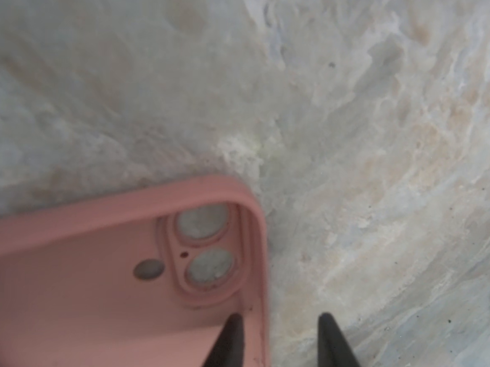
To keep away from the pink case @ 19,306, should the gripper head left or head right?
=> Right.
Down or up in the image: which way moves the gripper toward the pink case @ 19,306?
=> Up.
